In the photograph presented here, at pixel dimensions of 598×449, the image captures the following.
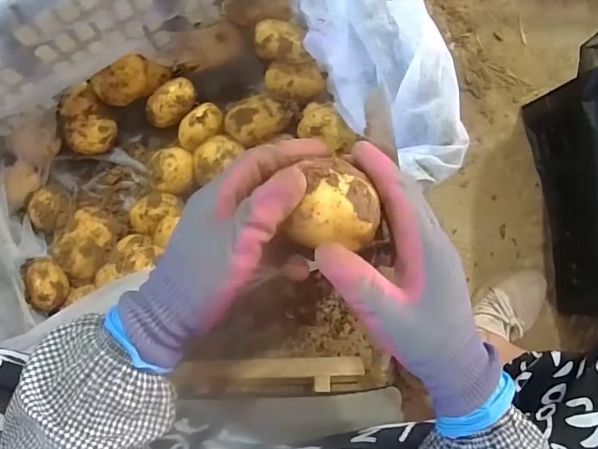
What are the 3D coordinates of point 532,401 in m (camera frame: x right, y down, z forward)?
(0.250, 0.178, 0.451)

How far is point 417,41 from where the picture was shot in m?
0.396

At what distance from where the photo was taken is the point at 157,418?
27.3cm

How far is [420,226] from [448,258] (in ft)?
0.090

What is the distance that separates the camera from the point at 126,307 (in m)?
0.272

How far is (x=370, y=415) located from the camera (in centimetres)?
49.5

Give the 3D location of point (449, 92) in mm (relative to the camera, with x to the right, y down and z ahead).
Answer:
(129, -114, 396)

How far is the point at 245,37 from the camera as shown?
2.006 ft

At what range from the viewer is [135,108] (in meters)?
0.675

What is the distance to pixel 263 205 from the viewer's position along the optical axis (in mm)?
283

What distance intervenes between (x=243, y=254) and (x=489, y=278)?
20.89 inches

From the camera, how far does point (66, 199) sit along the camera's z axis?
59.4cm

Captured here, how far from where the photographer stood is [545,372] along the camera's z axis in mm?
455

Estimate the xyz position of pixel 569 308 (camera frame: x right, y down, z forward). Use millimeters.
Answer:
(443, 123, 703)
